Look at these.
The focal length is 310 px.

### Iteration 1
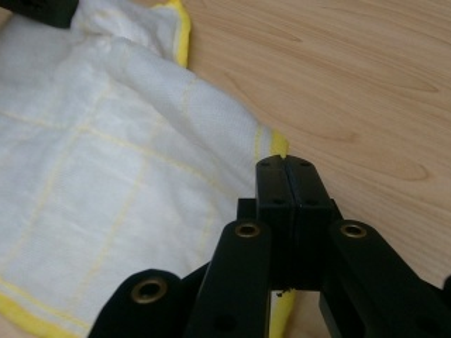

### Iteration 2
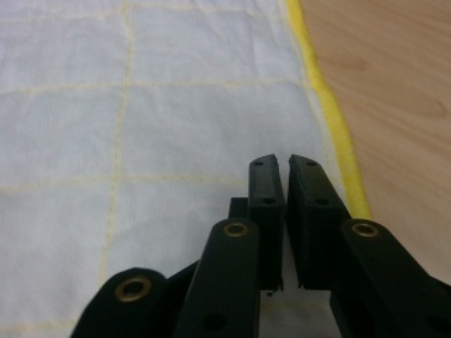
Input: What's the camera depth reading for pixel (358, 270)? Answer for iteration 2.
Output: Its depth is about 2.3 inches.

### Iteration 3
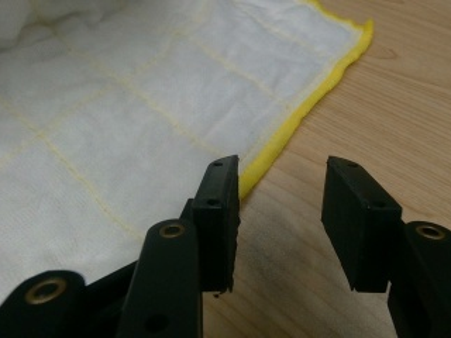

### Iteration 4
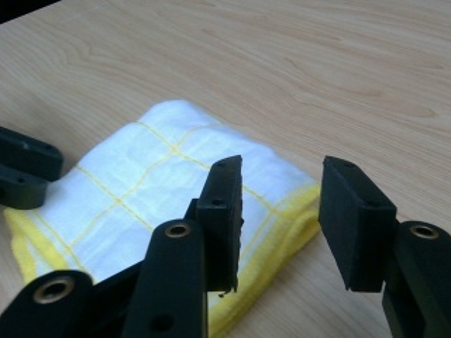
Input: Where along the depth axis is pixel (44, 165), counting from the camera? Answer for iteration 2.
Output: 4.7 inches or so.
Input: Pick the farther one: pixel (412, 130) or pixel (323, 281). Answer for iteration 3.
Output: Pixel (412, 130) is further away.
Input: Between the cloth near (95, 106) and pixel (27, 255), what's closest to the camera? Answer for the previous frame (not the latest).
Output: Pixel (27, 255).
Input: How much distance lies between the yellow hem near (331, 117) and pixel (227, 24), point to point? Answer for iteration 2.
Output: About 2.8 inches, straight-line.
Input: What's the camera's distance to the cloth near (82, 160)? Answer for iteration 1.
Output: Roughly 7.0 inches from the viewpoint.
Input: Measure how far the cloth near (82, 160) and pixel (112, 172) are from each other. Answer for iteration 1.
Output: My estimate is 0.8 inches.
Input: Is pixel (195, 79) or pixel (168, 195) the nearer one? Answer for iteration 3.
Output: Going with pixel (168, 195).
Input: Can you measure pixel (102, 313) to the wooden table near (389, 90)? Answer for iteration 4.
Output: My estimate is 9.9 inches.
